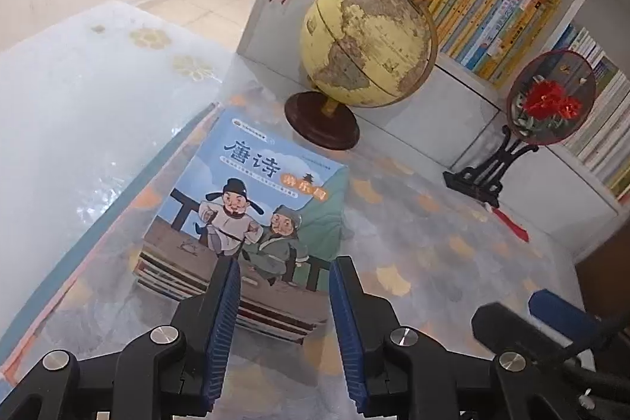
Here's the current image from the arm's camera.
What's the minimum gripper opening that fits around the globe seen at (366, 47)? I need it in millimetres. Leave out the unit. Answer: 175
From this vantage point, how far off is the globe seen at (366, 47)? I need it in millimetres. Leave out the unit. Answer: 434
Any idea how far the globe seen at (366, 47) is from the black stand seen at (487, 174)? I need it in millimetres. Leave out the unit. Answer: 414
